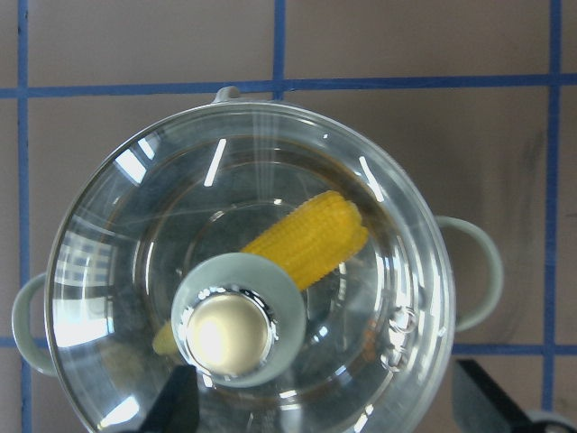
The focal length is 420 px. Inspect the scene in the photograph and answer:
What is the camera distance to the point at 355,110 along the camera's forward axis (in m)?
0.372

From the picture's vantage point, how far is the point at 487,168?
1.198 feet

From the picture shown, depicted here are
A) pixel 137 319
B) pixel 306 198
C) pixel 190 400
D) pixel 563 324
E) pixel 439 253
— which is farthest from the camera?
pixel 563 324

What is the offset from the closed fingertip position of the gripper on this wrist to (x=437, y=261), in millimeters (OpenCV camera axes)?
(73, -32, 84)

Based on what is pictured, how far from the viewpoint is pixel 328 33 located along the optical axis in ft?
1.219

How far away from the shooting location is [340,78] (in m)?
0.372

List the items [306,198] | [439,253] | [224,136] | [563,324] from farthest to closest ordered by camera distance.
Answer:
[563,324], [306,198], [224,136], [439,253]

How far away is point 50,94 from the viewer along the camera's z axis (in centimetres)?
38.9

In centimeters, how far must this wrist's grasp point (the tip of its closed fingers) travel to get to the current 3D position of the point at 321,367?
19.0

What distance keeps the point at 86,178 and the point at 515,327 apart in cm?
41.1

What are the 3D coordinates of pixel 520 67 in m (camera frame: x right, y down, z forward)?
(0.198, -0.128, 0.362)

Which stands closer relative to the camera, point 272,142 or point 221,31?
point 272,142

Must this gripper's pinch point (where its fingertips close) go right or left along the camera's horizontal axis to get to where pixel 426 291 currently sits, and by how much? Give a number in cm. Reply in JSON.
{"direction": "right", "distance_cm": 6.9}

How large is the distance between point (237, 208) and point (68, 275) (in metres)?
0.130

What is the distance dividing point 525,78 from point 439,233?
8.39 inches

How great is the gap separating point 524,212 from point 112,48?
40.0 centimetres

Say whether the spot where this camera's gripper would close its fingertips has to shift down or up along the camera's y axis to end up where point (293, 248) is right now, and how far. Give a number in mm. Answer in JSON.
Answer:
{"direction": "up", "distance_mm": 36}

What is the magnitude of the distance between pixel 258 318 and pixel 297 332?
35 millimetres

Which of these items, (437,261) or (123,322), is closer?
(437,261)

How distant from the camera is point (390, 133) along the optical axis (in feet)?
1.214

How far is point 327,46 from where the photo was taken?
0.372 m

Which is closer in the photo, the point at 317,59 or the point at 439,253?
the point at 439,253

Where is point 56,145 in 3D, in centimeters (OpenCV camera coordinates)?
(-22.3, -6.4, 38.9)

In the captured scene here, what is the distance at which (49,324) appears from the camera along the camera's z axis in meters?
0.251

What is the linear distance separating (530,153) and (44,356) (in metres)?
0.409

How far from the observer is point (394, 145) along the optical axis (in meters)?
0.370

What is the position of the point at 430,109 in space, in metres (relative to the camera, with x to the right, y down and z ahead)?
(0.120, -0.092, 0.367)
